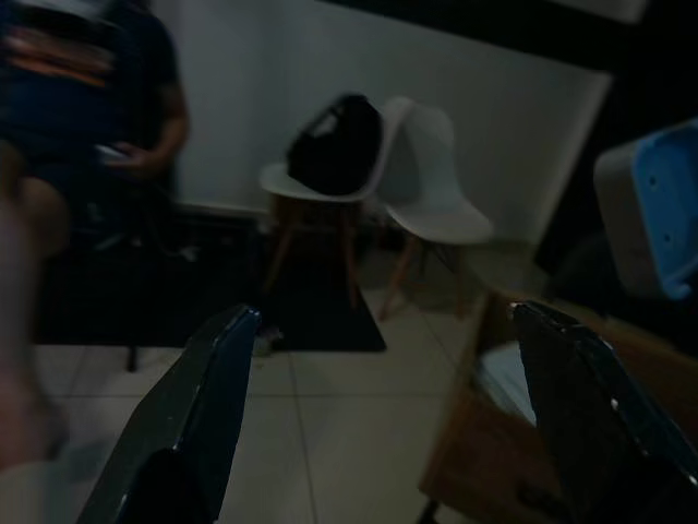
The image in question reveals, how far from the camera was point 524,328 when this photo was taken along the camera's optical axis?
0.330ft

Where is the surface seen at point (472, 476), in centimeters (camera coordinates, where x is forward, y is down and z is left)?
(52.1, 25.5, -13.9)

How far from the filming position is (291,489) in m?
0.946

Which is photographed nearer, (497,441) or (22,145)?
(497,441)

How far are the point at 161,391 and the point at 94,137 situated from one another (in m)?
1.134

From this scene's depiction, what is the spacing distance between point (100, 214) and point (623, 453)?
3.564 feet

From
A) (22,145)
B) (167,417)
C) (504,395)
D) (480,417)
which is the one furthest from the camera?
(22,145)

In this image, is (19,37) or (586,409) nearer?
(586,409)

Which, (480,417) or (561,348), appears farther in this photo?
(480,417)

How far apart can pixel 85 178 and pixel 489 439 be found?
92.9 centimetres

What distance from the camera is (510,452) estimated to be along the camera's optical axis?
488mm

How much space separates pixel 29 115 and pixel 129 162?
0.694 feet

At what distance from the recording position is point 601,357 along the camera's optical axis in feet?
0.260

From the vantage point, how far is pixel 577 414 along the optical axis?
0.079 metres

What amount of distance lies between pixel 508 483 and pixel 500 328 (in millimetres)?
300

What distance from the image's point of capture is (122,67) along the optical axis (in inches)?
40.96

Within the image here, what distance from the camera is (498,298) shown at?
2.463ft

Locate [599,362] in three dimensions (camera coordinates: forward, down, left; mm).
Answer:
(79, 18, -43)

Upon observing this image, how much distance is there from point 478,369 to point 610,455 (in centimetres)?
65.2

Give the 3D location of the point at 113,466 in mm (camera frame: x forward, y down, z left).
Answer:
(64, 30, 34)

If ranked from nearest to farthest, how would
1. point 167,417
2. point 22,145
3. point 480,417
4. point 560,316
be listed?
point 167,417
point 560,316
point 480,417
point 22,145

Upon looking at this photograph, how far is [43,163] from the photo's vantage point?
0.915 metres

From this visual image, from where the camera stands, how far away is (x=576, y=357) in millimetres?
82
